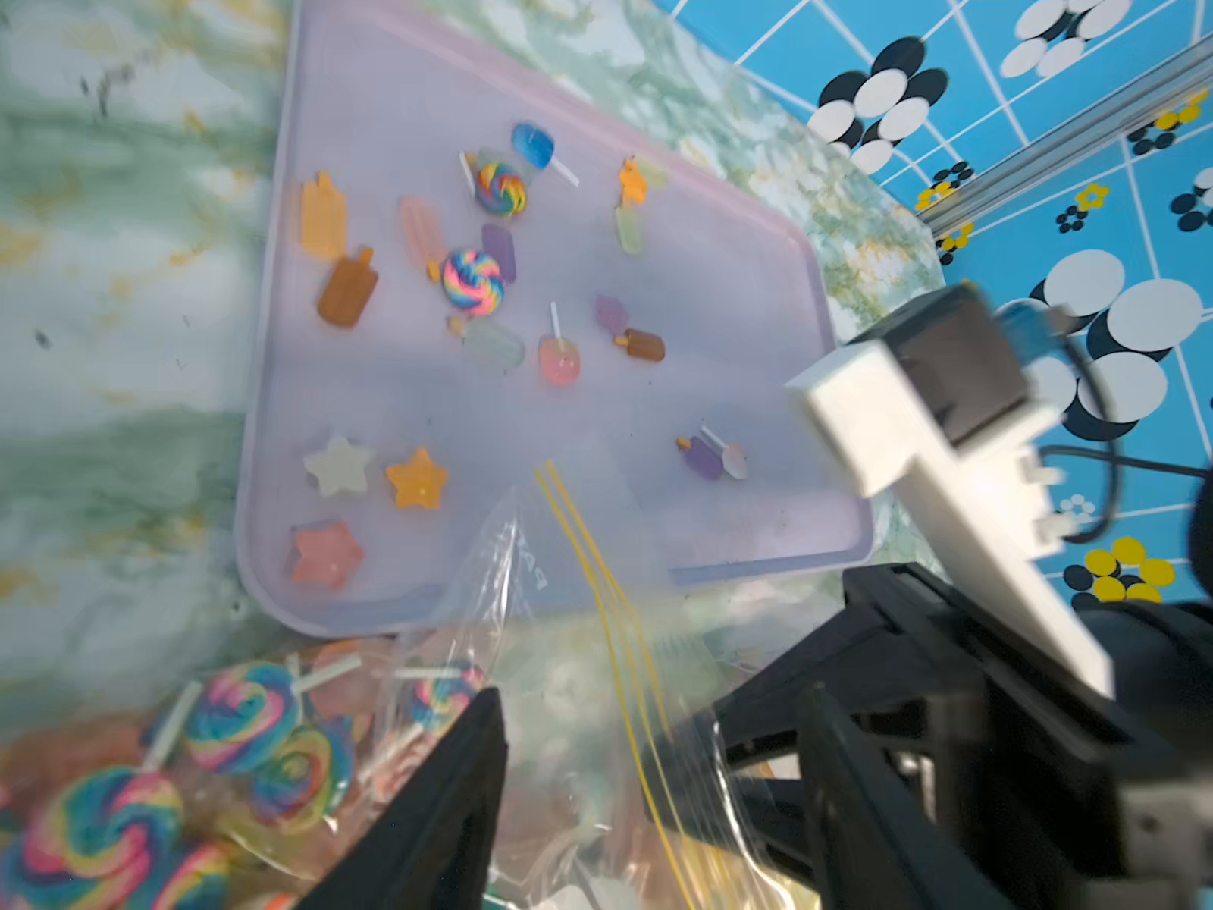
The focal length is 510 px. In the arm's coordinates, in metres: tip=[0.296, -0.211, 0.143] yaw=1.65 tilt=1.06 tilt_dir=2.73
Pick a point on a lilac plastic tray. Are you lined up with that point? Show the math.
Lilac plastic tray: at (399, 96)
Where the gripper would land, going straight down: (430, 694)
Gap right in the picture ≈ -0.054 m
Gap up in the picture ≈ 0.245 m
Picture right, in the arm's axes = (cos(yaw), sin(yaw)) = (cos(1.65), sin(1.65)) = (-0.079, 0.997)
Picture up, in the arm's axes = (-sin(yaw), cos(yaw)) = (-0.997, -0.079)
Move = gap right * picture right + gap up * picture up = -0.054 * (-0.079, 0.997) + 0.245 * (-0.997, -0.079) = (-0.240, -0.073) m
Target = tip + move = (0.296, -0.211) + (-0.240, -0.073) = (0.056, -0.284) m
Length of the move = sqrt((-0.240)^2 + (-0.073)^2) = 0.251 m
Lined up (within 0.02 m)? 0.251 >= 0.02, so no
